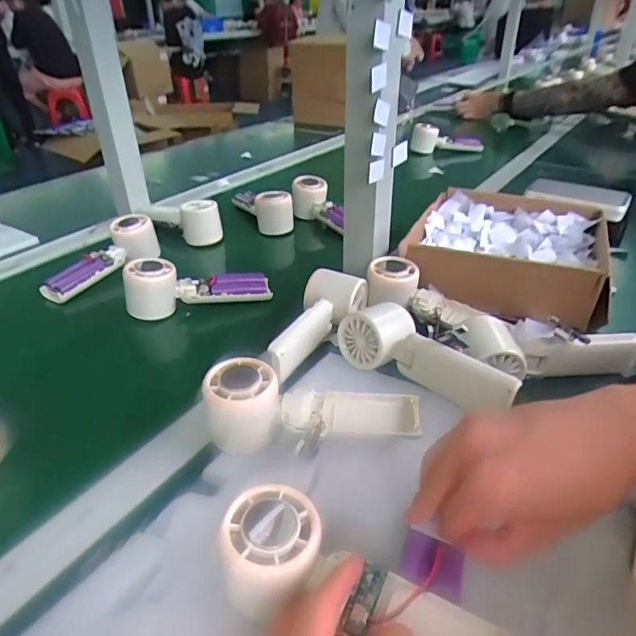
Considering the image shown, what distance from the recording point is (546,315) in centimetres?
53.0

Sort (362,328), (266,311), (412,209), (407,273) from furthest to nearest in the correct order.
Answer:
(412,209) → (266,311) → (407,273) → (362,328)

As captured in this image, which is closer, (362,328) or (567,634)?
(567,634)

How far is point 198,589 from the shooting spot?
0.297 m

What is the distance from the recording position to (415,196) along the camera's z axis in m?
1.284

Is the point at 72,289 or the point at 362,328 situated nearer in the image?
the point at 362,328

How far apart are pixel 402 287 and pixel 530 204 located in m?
0.267

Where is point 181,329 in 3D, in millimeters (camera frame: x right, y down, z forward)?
(-162, 14, 585)

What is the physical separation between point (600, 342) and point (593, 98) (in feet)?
3.653

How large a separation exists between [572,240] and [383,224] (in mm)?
239

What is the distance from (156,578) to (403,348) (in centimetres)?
25.9

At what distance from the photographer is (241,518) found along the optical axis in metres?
0.278

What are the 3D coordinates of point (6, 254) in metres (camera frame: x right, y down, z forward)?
(-0.427, -0.086, 0.674)

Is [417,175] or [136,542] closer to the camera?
[136,542]

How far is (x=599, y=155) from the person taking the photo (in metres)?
1.369

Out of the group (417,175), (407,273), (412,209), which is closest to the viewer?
(407,273)

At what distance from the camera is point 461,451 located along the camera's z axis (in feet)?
0.856

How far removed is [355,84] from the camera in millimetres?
471

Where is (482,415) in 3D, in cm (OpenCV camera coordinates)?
(8.8, 5.2, 26.4)

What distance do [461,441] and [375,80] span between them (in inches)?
13.04

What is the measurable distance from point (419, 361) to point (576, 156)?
118.0 cm

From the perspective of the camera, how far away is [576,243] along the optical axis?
1.996 ft

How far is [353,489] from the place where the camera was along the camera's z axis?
1.231 feet
